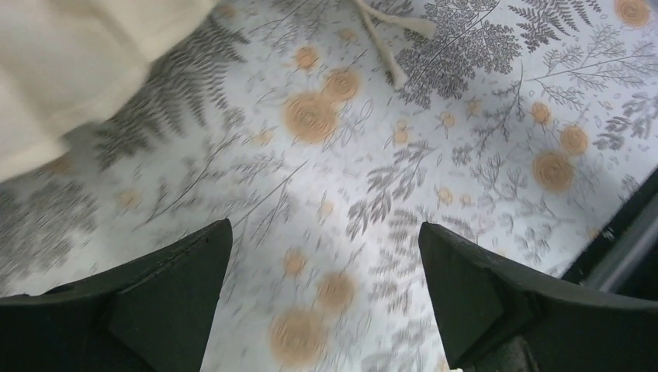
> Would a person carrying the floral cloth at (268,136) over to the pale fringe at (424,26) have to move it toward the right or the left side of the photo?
right
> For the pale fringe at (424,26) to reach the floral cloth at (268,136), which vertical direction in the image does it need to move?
down
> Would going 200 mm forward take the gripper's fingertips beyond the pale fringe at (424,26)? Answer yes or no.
no
